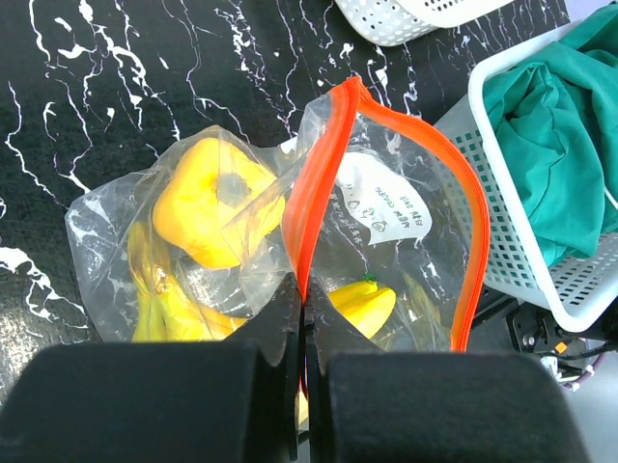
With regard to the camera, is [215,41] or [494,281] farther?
[494,281]

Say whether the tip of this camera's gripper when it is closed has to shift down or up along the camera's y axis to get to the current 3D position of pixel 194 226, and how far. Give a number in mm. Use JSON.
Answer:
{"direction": "up", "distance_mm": 24}

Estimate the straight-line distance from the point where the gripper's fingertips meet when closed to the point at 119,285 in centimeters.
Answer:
17.9

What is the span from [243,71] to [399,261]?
234mm

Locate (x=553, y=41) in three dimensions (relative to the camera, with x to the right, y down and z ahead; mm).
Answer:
(233, -185, 356)

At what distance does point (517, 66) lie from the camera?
1.085ft

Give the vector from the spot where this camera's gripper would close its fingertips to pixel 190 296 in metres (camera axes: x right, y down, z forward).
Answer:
(-0.068, 0.017, 0.072)

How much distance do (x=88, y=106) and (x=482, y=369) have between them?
0.311 m

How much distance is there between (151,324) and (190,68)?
8.13 inches

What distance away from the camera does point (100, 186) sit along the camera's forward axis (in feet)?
0.876

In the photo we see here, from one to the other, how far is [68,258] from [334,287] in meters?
0.210

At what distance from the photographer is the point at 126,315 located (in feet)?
0.868

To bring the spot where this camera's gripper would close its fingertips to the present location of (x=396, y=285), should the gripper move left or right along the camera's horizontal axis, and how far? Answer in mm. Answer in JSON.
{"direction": "right", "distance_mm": 89}

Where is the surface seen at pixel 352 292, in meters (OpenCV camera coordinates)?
(0.032, 0.044, 0.284)

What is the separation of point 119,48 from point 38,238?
152 mm

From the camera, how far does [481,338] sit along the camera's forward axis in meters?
0.430

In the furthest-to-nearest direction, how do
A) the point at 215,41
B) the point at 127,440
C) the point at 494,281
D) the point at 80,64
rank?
the point at 494,281
the point at 215,41
the point at 80,64
the point at 127,440

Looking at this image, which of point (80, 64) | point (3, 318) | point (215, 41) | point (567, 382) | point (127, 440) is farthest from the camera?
point (567, 382)

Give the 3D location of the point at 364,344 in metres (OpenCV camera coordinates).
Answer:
(0.012, 0.025, 0.086)

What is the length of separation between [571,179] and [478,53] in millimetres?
235

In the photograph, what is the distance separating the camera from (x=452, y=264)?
41.4 centimetres

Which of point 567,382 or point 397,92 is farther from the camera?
point 567,382

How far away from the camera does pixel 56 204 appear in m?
0.254

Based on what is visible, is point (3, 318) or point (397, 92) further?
point (397, 92)

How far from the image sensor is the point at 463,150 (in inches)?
13.91

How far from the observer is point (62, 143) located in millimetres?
259

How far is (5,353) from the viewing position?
9.22 inches
